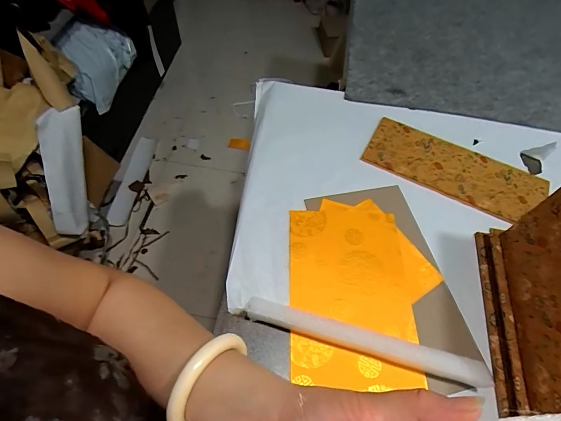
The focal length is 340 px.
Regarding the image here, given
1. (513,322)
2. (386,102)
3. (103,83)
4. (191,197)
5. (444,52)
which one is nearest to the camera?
(513,322)

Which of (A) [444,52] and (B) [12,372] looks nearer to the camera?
(B) [12,372]

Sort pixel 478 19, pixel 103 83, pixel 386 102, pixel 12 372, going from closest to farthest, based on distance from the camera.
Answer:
pixel 12 372, pixel 386 102, pixel 478 19, pixel 103 83

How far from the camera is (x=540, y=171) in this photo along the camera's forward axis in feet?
1.804

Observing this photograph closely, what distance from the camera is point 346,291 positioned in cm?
42.7

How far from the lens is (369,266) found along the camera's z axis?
44.8 centimetres

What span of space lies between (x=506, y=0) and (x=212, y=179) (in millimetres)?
1075

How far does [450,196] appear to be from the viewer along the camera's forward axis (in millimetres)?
505

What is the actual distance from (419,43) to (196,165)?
0.990 meters

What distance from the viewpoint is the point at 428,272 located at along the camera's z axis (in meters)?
0.445

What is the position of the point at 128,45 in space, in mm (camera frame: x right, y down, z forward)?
(-499, -542, 1148)

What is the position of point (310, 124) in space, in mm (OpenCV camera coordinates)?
(54, -151, 602)

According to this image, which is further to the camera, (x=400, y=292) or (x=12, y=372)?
(x=400, y=292)

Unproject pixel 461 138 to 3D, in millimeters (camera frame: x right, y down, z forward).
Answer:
(310, -122, 575)

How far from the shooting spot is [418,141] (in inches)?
22.06

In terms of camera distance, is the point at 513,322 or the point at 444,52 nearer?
the point at 513,322

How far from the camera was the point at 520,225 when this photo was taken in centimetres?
40.5

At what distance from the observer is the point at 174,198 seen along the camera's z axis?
1.340 metres

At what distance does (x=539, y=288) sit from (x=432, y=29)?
1.920 ft

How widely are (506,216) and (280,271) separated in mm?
345

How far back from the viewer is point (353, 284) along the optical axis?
433 millimetres

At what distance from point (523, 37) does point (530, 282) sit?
0.618 metres

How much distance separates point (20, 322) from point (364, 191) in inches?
16.89
